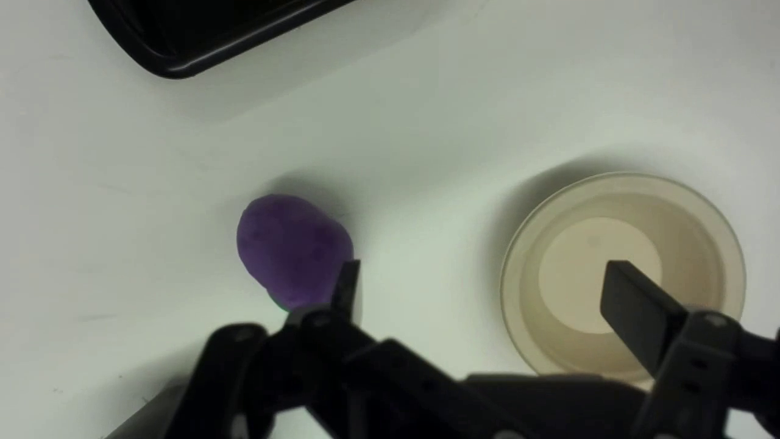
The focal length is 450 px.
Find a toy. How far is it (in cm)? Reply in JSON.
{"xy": [292, 244], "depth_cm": 27.8}
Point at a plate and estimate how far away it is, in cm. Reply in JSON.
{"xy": [573, 275], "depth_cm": 33.1}
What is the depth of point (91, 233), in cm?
35.0
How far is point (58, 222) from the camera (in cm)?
35.0
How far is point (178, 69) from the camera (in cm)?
30.0
